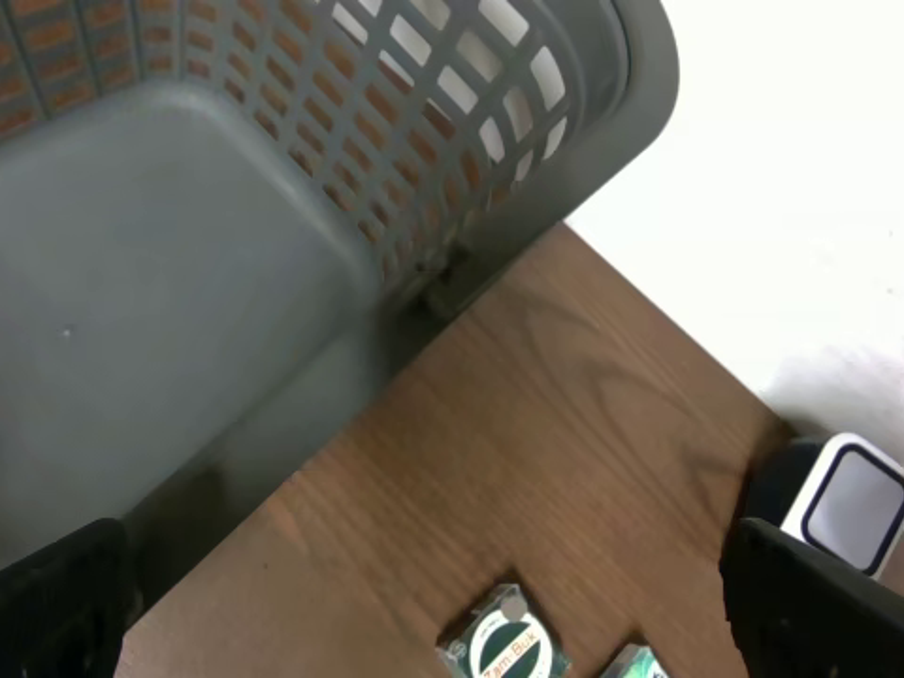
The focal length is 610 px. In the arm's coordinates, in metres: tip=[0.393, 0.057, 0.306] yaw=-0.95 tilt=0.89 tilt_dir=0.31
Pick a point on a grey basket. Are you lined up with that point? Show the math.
Grey basket: at (123, 281)
Spot straight below the gripper: (234, 575)
Gap right in the image ≈ -0.087 m
Gap up in the image ≈ 0.163 m
Image right, in the arm's axes = (cos(yaw), sin(yaw)) = (cos(-0.95), sin(-0.95)) = (0.582, -0.813)
Image up, in the arm's axes = (-sin(yaw), cos(yaw)) = (0.813, 0.582)
Move = gap right × image right + gap up × image up = -0.087 × (0.582, -0.813) + 0.163 × (0.813, 0.582) = (0.082, 0.166) m
New position = tip + move = (0.393, 0.057) + (0.082, 0.166) = (0.475, 0.223) m
Distance to move = √(0.082² + 0.166²) = 0.185 m
Lined up (within 0.02 m)? 0.185 ≥ 0.02, so no
